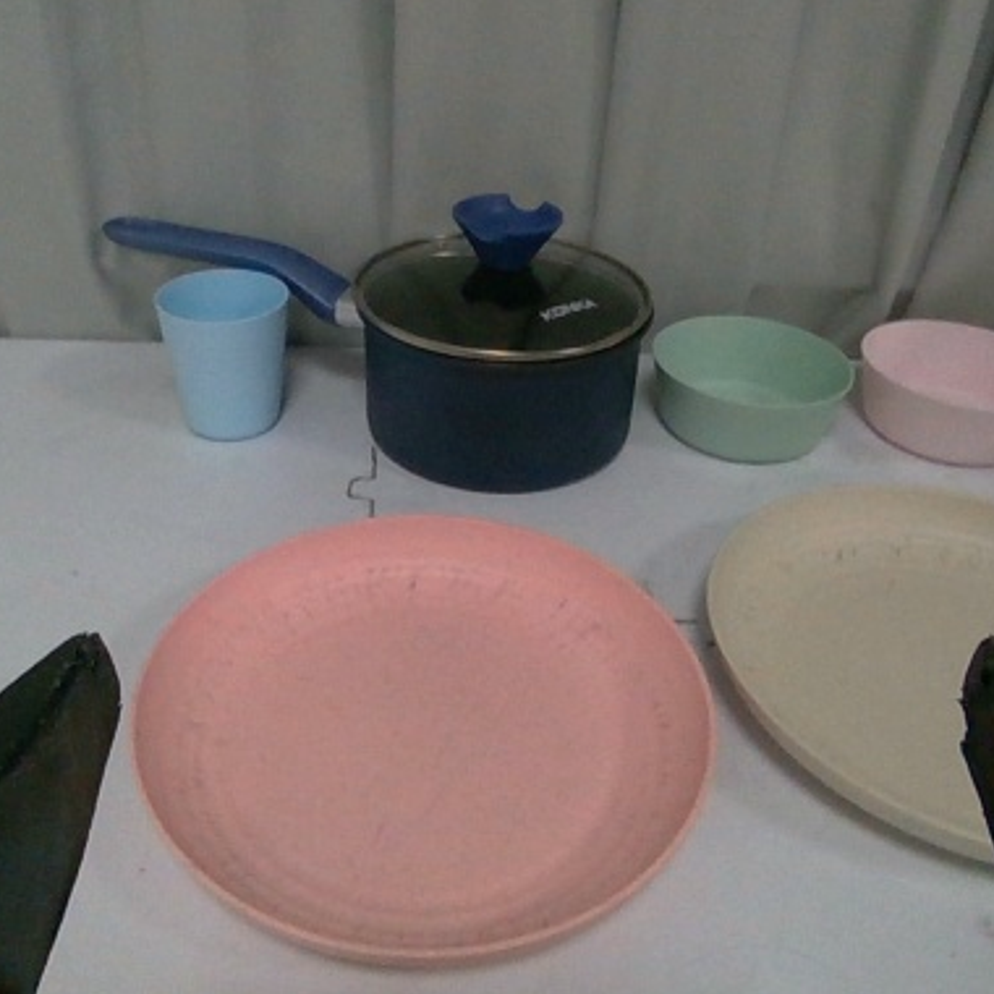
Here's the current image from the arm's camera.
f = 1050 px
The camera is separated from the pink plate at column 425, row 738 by forty-three centimetres.
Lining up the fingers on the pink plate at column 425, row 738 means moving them one centimetre to the left and twenty-five centimetres down.
